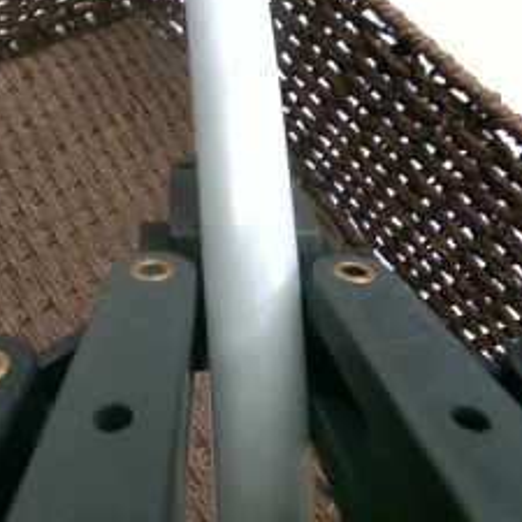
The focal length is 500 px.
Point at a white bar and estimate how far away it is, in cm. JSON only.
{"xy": [244, 172], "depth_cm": 8.7}
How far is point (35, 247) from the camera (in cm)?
25.1
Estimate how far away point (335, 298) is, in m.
0.076
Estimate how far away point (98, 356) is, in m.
0.063
